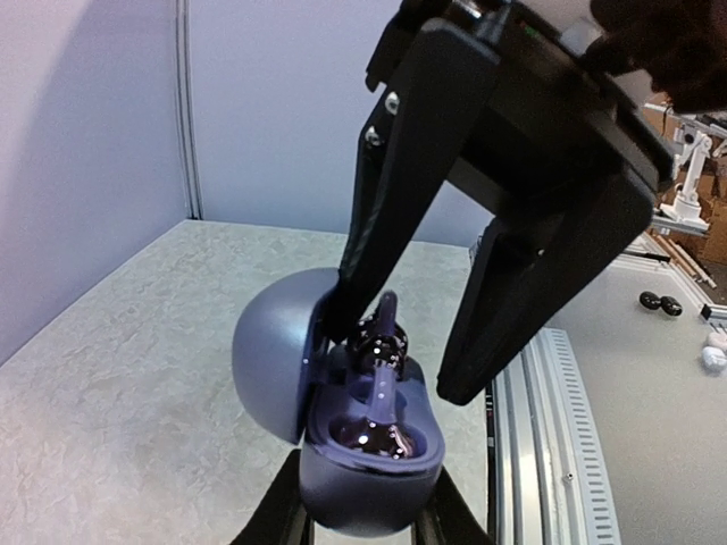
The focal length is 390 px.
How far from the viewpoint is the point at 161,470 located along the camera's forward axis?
0.331 metres

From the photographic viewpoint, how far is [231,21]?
0.735 m

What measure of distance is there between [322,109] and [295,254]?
0.327 metres

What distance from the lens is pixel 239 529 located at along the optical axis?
0.288 meters

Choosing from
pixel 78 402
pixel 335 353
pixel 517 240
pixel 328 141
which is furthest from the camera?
pixel 328 141

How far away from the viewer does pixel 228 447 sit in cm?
37.0

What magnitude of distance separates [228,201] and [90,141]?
41.6 cm

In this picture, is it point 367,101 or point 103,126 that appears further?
point 367,101

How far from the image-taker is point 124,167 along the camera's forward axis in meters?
0.695

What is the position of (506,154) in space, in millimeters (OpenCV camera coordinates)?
(47, -36, 114)

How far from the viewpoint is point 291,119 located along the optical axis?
32.49 inches

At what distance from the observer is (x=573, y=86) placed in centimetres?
8.1

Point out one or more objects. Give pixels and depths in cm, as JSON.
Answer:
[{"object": "lavender-blue charging case", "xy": [369, 477], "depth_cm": 5.8}]

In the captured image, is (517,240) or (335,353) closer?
(335,353)

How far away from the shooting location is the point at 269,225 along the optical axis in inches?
37.95

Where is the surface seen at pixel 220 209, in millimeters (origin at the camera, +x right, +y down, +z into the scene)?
(-370, -155, 976)

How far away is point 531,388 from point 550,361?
0.069 meters

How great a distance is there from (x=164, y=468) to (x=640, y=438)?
1.823 feet
